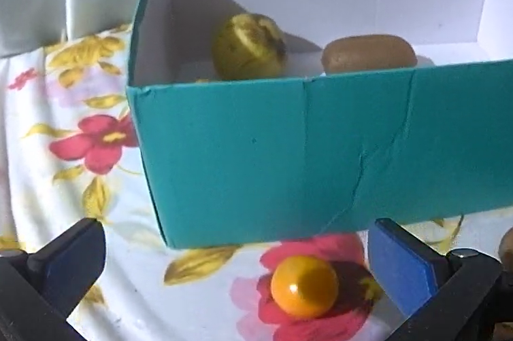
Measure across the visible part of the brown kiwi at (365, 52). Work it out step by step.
Actual span ~ 7.1 cm
Edge pixels: (321, 56), (413, 49)
Apparent span = sqrt((413 - 321)**2 + (56 - 49)**2) = 92 px
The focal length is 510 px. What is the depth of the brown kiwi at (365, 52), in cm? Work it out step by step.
Distance from the camera = focal length * actual span / apparent span = 510 * 7.1 / 92 = 39.4 cm
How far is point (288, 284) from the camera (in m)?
0.220
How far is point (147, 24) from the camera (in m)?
0.303
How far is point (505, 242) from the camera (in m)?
0.220
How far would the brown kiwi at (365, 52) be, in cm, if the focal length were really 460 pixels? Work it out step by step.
Distance from the camera = focal length * actual span / apparent span = 460 * 7.1 / 92 = 35.5 cm
